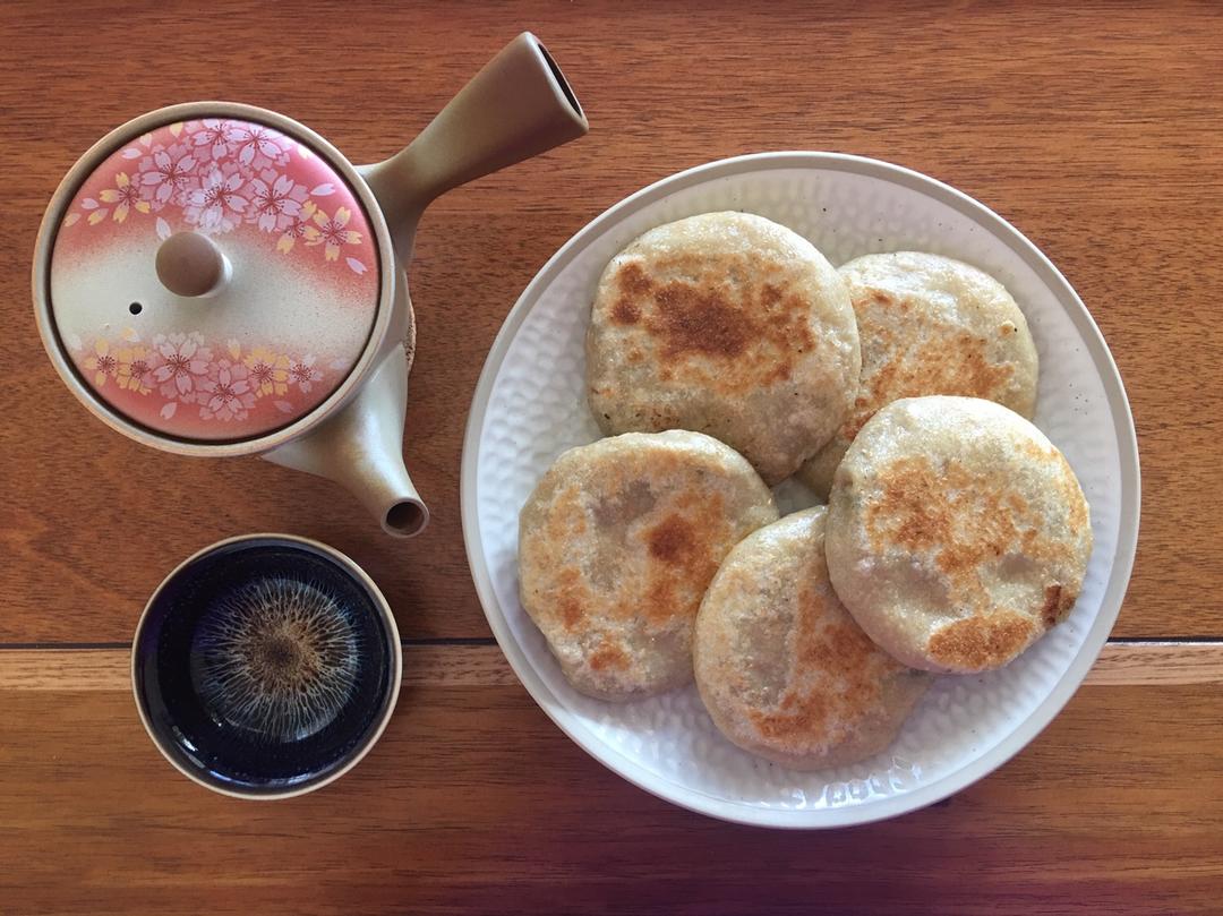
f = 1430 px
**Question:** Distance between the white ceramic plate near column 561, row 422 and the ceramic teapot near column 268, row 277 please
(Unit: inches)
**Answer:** approximately 5.0 inches

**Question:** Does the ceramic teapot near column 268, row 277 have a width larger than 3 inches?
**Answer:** yep

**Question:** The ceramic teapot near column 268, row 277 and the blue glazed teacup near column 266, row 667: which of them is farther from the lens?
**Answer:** the blue glazed teacup

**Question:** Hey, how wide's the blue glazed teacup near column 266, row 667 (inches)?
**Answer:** approximately 3.5 inches

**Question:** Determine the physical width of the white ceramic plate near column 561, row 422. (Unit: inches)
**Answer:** approximately 8.6 inches

